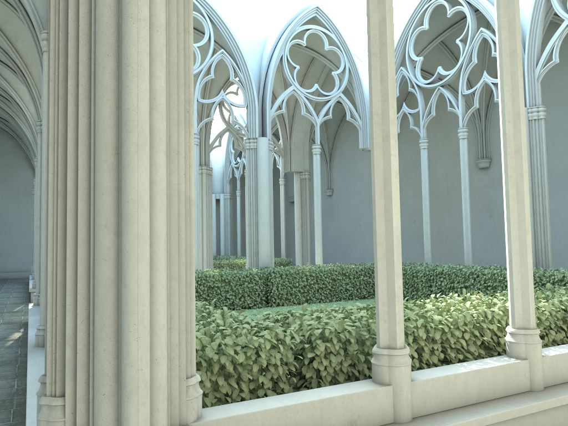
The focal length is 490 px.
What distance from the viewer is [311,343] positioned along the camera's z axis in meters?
3.48

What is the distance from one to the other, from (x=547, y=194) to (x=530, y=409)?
7.28 meters

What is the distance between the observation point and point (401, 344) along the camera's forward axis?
3118mm

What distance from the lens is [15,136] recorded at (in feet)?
79.3

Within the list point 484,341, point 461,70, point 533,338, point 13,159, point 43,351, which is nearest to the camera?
point 533,338

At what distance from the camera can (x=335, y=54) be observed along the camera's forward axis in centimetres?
1406

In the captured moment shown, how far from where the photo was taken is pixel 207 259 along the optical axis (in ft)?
52.4

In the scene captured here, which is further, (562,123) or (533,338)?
(562,123)

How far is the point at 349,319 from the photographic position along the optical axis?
391 cm

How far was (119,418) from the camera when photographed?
7.19 ft

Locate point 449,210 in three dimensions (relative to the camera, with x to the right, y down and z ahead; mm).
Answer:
(5792, -87, 17207)

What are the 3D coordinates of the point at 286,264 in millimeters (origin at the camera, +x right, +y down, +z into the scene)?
(92, 1882, 18043)

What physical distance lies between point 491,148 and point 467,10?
568cm

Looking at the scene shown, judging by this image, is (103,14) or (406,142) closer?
(103,14)

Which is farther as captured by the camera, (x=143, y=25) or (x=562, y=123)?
(x=562, y=123)

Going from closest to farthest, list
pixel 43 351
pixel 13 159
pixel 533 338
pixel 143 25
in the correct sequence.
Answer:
pixel 143 25 < pixel 533 338 < pixel 43 351 < pixel 13 159

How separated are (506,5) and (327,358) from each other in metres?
3.04

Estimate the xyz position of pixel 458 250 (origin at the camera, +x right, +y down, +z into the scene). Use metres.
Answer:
(5.97, 1.30, 16.83)

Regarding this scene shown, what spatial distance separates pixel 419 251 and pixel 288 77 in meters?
9.16

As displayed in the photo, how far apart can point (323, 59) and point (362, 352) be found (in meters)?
12.2

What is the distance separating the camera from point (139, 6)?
2.27 metres

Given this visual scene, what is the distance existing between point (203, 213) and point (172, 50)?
1362 centimetres

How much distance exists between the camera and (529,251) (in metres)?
3.73
